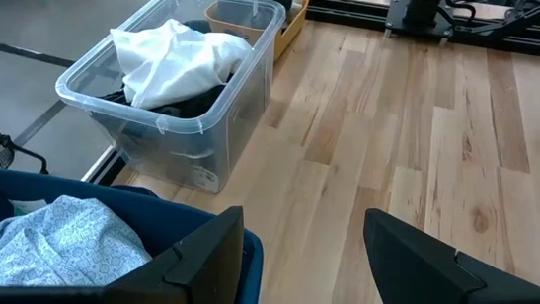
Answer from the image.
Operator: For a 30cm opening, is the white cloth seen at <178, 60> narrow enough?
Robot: yes
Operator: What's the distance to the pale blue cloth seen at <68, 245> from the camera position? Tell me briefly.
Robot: Depth: 24.5cm.
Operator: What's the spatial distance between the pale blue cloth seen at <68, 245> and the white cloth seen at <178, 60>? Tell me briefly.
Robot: 22.1cm or so.
